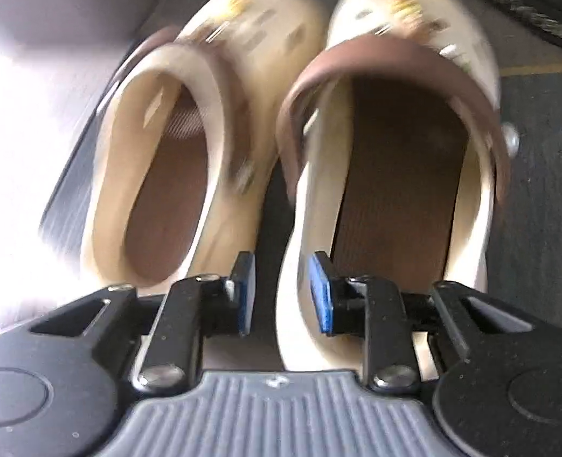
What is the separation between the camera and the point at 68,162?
33.0cm

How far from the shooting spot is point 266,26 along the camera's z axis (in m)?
0.23

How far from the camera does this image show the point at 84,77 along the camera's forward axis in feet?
1.22

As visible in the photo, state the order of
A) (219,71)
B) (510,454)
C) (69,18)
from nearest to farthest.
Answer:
(510,454)
(219,71)
(69,18)

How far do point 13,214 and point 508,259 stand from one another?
1.371ft

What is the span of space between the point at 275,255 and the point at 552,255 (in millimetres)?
176

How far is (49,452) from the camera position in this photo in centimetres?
4.1

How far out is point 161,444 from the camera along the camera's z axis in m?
0.05

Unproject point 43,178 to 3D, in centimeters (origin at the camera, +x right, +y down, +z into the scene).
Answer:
(-22.8, -4.1, 33.5)

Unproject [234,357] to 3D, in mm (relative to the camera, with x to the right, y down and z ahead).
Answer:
(-28, 80, 239)

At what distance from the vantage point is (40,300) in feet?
0.95

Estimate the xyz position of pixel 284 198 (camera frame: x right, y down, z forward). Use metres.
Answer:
(0.002, -0.020, 0.262)

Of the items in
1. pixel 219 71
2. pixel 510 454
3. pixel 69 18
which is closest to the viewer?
pixel 510 454

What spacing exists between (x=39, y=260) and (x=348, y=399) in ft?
1.09

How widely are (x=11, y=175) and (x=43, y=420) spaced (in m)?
0.40

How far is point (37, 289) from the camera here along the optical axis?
0.29m

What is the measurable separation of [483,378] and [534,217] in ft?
0.68

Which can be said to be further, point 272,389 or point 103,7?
point 103,7

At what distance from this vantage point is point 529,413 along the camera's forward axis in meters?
0.05

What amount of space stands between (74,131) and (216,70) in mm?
228

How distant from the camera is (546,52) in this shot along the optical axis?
0.25 meters

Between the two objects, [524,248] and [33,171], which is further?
[33,171]

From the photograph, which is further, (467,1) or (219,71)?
(467,1)
